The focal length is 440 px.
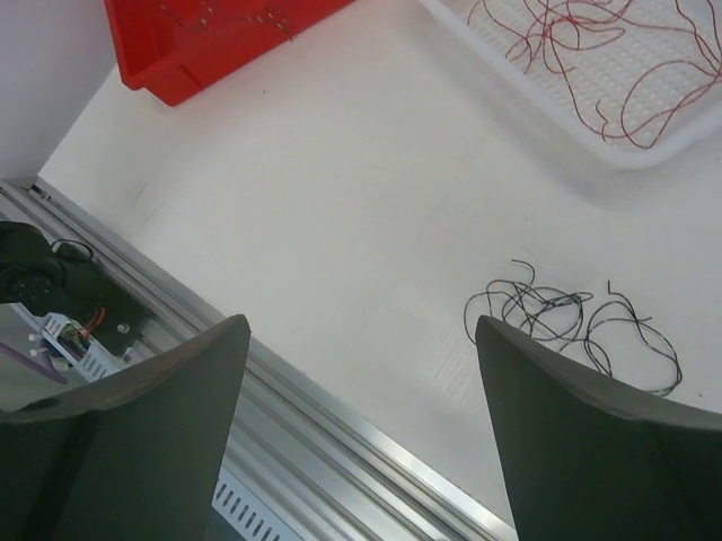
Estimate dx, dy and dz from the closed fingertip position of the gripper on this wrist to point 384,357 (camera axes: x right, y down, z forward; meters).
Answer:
(0.024, 0.066, 0.303)

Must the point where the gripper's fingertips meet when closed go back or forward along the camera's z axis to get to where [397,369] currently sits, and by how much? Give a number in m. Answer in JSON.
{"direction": "forward", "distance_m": 0.296}

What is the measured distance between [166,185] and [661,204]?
0.587 meters

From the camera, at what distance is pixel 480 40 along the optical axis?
1.311ft

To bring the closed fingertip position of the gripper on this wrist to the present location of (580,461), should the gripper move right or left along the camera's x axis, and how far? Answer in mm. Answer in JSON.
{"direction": "right", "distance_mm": 40}

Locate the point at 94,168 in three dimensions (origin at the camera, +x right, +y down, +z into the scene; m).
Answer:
(-0.402, -0.162, 0.653)

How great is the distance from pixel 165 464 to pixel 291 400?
39.1 cm

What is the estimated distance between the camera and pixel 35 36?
656mm

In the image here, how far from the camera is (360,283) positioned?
0.481 m

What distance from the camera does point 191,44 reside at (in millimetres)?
546

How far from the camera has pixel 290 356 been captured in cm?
48.3

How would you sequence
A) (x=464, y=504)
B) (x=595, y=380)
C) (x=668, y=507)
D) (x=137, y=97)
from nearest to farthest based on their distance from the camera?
(x=668, y=507), (x=595, y=380), (x=464, y=504), (x=137, y=97)

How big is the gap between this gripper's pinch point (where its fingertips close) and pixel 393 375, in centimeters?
30.9

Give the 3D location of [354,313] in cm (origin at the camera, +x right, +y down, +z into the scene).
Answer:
(-0.8, 4.0, 47.4)

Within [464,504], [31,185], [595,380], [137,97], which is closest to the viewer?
[595,380]

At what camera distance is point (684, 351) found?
380 millimetres

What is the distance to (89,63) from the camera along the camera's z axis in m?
0.730

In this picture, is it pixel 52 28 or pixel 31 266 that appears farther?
pixel 52 28

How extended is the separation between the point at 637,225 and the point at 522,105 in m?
0.177

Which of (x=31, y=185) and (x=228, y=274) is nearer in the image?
(x=228, y=274)

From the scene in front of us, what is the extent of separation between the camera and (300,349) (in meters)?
0.481

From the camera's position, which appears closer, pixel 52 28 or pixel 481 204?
pixel 481 204

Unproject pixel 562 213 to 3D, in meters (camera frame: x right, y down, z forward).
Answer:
(0.201, -0.063, 0.440)

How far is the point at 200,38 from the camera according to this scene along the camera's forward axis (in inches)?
21.43

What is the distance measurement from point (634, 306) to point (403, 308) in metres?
0.216

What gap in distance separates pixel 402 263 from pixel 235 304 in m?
0.204

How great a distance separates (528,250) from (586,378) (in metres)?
0.372
